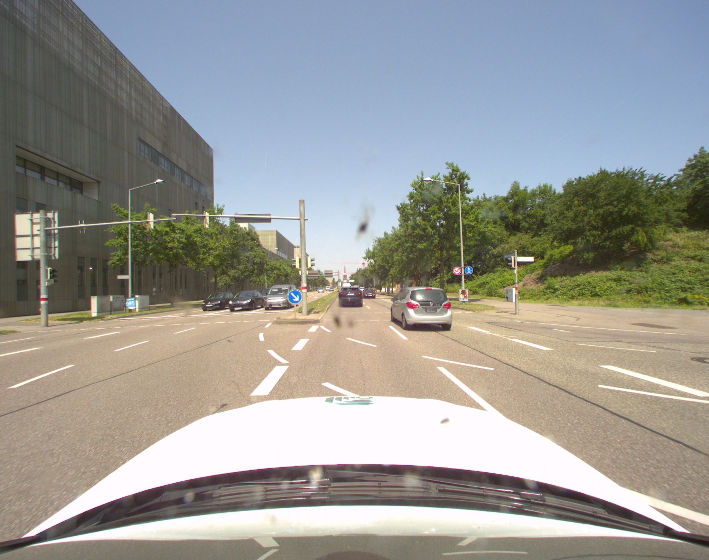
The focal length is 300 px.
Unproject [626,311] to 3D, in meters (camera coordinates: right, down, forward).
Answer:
(14.00, 1.61, 15.75)

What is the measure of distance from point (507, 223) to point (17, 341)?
45.4 metres

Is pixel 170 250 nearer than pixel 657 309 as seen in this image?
No

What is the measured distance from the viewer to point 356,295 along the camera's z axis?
879 inches

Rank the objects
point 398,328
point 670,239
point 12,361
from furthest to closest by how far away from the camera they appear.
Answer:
point 670,239, point 398,328, point 12,361

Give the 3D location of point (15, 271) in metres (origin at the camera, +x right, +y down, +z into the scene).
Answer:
(-24.21, -0.61, 20.20)

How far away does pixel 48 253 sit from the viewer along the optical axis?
1558 centimetres

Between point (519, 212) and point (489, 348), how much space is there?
37217 mm

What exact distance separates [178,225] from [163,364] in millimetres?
25439

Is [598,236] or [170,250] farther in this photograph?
[170,250]

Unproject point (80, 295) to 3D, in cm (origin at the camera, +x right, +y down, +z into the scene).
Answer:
(-2429, 137, 2529)

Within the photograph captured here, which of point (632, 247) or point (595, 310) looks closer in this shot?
point (595, 310)

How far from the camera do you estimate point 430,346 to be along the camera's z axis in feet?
25.1

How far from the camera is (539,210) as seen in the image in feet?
129

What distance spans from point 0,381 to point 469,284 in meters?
40.7

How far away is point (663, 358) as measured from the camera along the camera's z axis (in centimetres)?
624

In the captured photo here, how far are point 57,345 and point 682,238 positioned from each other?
4089 centimetres

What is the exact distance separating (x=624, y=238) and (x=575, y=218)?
12.0 feet

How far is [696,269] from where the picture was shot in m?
21.0

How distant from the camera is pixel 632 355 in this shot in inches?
257

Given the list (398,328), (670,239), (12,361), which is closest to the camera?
(12,361)

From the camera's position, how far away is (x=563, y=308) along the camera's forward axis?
17996mm

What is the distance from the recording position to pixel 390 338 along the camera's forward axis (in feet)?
28.7
